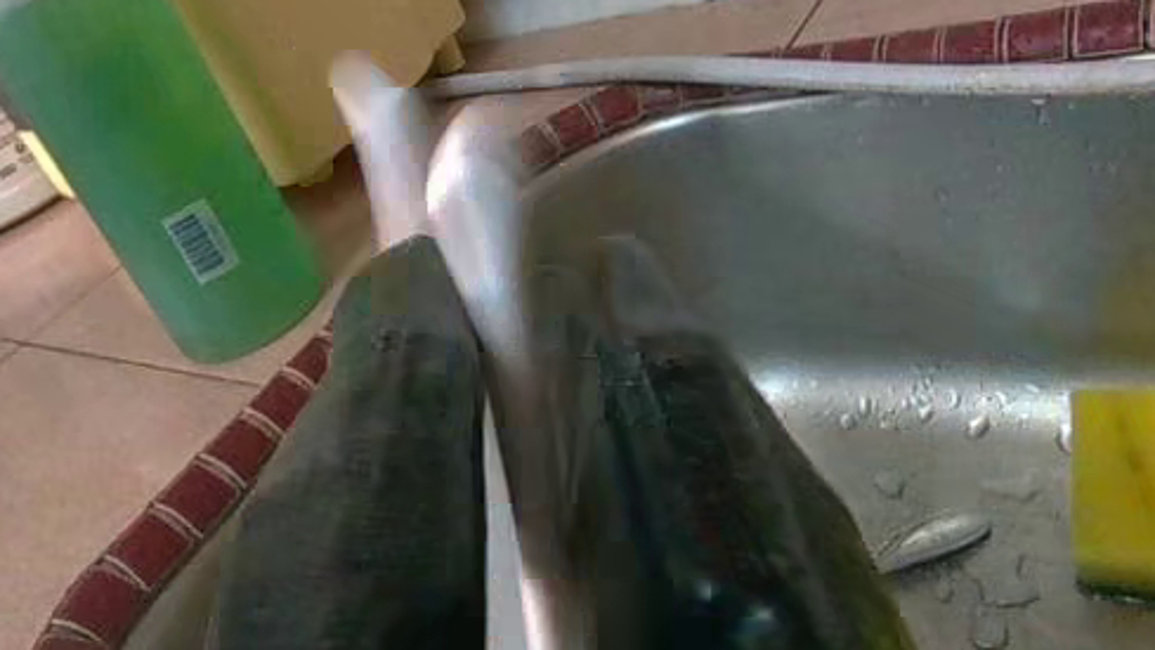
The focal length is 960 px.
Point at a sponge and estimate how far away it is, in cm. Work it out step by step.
Pixel: (1137, 452)
Opposite edges: (1137, 391), (1137, 594)
Size in the image = 594 - 391 = 203 px
Physical size ≈ 6.9 cm
Depth = focal length · physical size / size in the image = 960 · 6.9 / 203 = 32.6 cm
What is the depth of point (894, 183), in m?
0.33
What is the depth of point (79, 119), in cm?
29.5
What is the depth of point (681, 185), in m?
0.38
